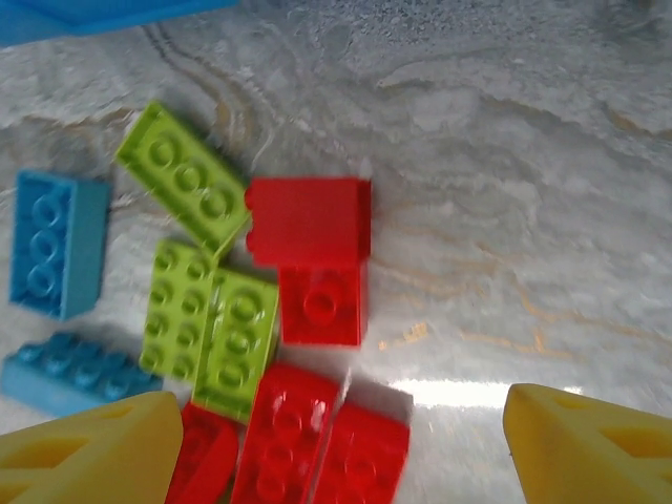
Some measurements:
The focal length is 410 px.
1. Distance between end-effector fingertips and the small red lego at (295, 399) (inches)?
3.1 inches.
2. Which way must you shift to be aligned with the green brick at (181, 172): left or right?
Left.
3. how far ahead along the gripper direction is the green brick at (181, 172)
(in inches)
4.1 inches.
